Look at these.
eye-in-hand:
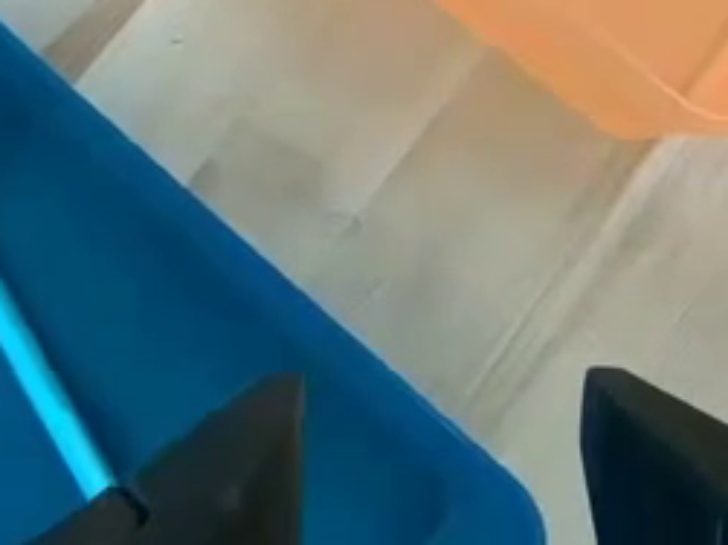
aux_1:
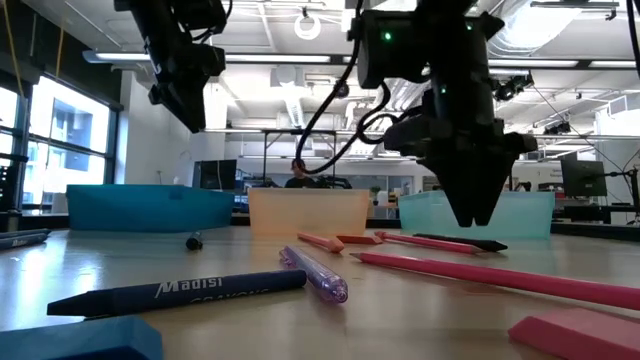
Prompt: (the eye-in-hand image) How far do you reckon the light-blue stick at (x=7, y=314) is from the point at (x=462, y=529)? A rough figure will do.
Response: Around 139 millimetres.

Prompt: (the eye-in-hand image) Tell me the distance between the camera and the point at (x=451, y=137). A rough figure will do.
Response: Around 274 millimetres.

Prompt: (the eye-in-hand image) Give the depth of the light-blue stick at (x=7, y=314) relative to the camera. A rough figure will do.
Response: Around 262 millimetres.

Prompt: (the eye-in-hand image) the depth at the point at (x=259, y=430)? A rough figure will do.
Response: Around 87 millimetres.

